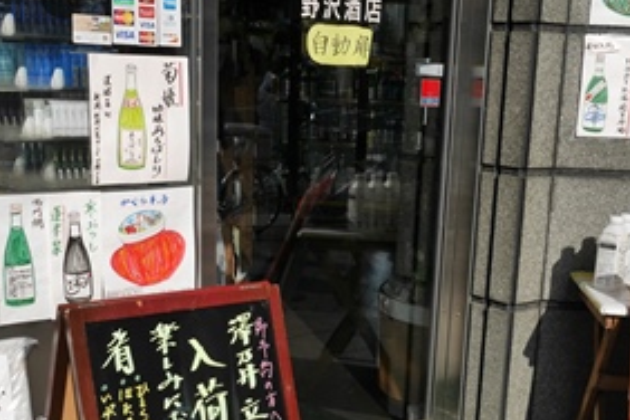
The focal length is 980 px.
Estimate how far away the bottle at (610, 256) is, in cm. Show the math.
Edge pixels: (615, 214), (610, 286)
Real size ~ 22.6 cm
Apparent size = sqrt((615 - 610)**2 + (286 - 214)**2) = 72 px
Depth = focal length * real size / apparent size = 980 * 22.6 / 72 = 307.6 cm
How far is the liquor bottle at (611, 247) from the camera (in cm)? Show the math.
Edge pixels: (615, 214), (610, 286)
Real size ~ 22.6 cm
Apparent size = sqrt((615 - 610)**2 + (286 - 214)**2) = 72 px
Depth = focal length * real size / apparent size = 980 * 22.6 / 72 = 307.6 cm
